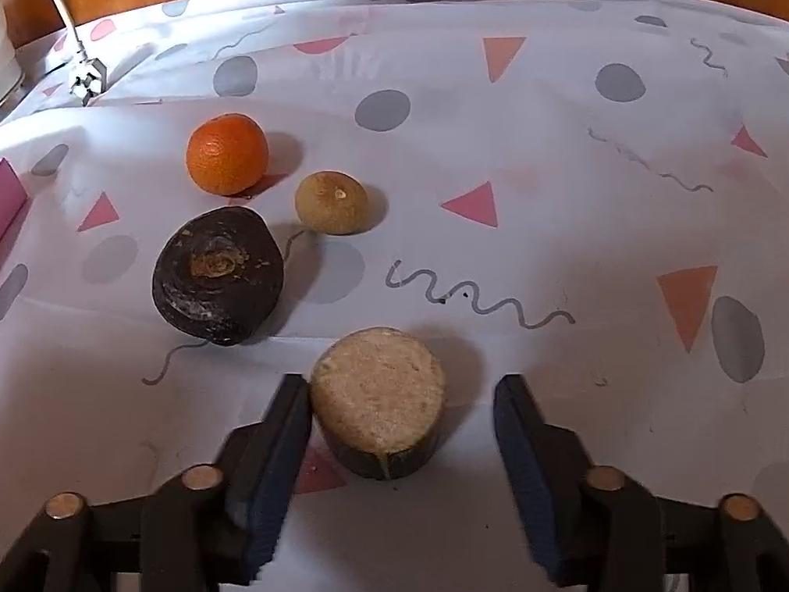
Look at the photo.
If I'm looking through this camera, how far away is the bright orange tangerine located at (227, 154), in centimetres? Number only.
19.8
How wide must the gripper open to fit around the small tan round fruit located at (332, 202), in centimetres? Number only.
3.1
Find the distance between the small tan round fruit located at (332, 202) and the bright orange tangerine located at (227, 154). In centimetres, please. Number only.
5.7
